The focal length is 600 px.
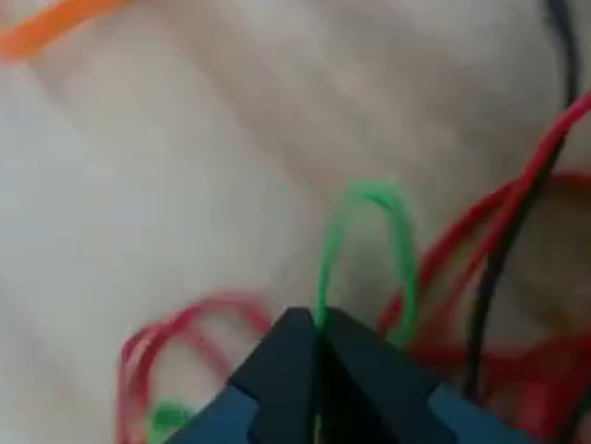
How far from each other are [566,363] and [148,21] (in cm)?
9.7

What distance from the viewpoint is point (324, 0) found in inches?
4.09

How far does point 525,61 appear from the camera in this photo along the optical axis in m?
0.093

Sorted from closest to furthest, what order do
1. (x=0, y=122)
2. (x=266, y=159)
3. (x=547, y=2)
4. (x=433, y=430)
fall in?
(x=433, y=430) < (x=547, y=2) < (x=266, y=159) < (x=0, y=122)

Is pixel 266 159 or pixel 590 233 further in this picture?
pixel 266 159

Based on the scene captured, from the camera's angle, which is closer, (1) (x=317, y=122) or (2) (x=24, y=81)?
(1) (x=317, y=122)

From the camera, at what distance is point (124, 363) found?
0.129 meters

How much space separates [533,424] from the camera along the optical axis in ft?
0.315

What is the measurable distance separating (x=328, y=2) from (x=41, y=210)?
3.10 inches

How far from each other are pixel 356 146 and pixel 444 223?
2.0 cm

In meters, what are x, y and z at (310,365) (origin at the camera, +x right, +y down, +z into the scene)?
(0.002, 0.019, 0.079)

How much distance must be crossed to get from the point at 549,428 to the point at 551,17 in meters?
0.063

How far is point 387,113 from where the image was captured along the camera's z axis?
0.102m

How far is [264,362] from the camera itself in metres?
0.080

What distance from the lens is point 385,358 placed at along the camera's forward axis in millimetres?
82

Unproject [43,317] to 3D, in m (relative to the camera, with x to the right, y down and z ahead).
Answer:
(-0.060, 0.023, 0.138)

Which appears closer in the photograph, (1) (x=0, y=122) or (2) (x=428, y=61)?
(2) (x=428, y=61)

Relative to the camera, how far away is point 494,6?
94mm

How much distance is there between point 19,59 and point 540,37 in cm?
10.6

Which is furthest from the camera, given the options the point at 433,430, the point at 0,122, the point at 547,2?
the point at 0,122

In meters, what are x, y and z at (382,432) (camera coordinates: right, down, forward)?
(0.009, 0.023, 0.066)

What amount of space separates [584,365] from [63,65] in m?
0.115

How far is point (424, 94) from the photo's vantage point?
10.0cm
